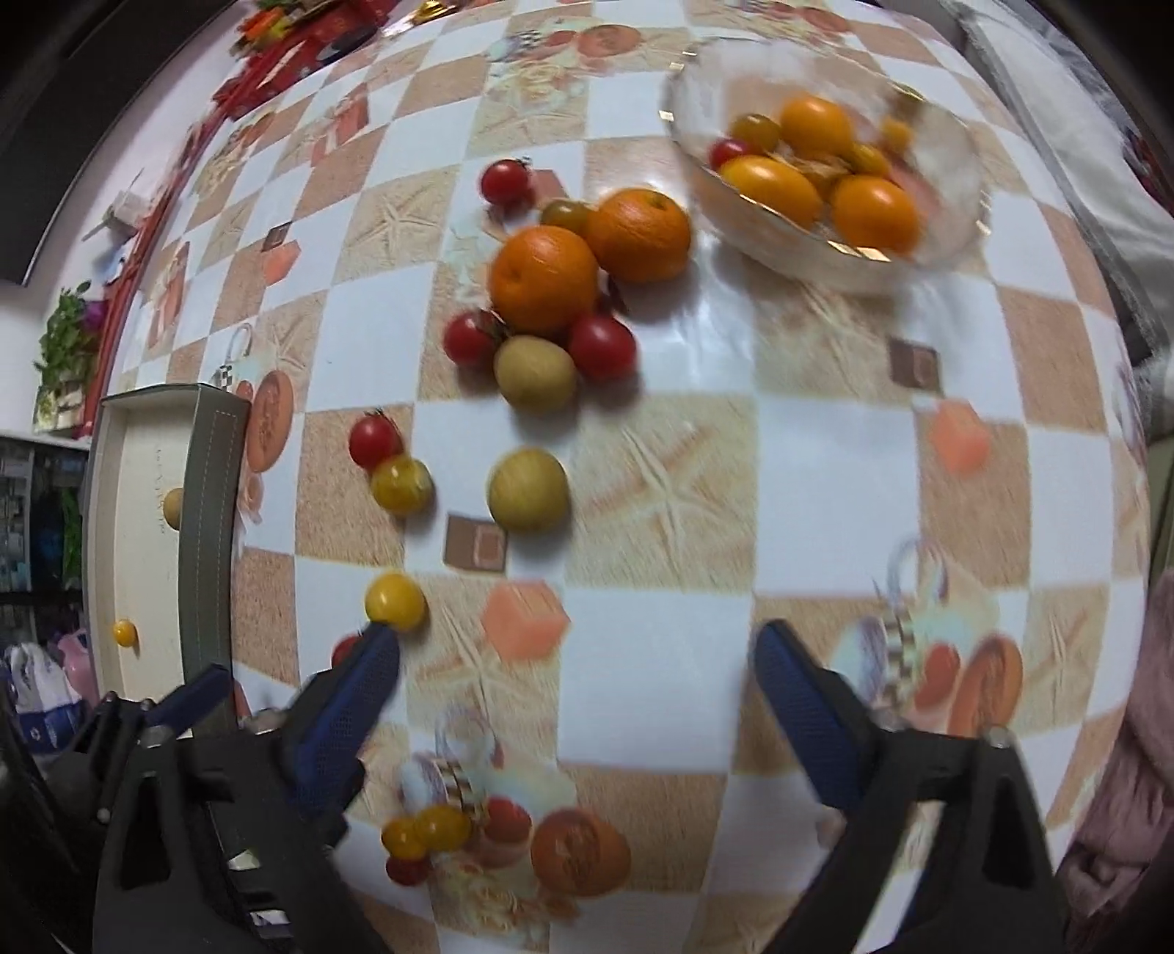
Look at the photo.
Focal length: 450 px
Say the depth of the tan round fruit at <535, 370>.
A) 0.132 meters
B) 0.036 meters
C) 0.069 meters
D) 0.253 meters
A
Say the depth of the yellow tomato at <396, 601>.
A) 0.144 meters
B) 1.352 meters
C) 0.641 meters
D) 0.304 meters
A
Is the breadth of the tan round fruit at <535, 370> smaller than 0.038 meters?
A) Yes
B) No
A
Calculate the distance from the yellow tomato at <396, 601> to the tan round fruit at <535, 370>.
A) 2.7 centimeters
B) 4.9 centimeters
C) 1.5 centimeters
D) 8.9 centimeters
D
